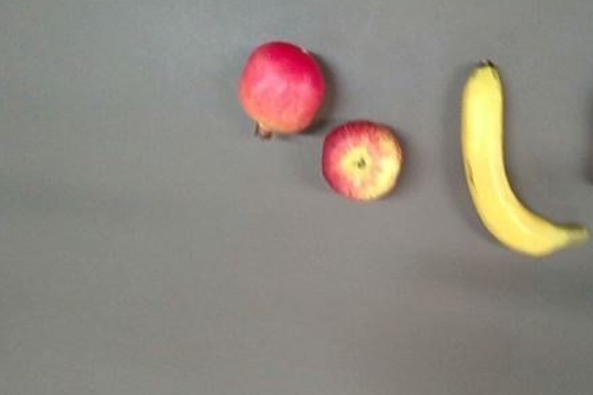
Input: Which direction, right or left, gets the apple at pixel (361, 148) over to the banana?
1: right
2: left
Output: 1
Input: To get the banana onto the apple, is the required image direction down or up?
1: up
2: down
Output: 1
Input: Is the apple more than 0.1 metres wide?
1: No
2: Yes
Output: 1
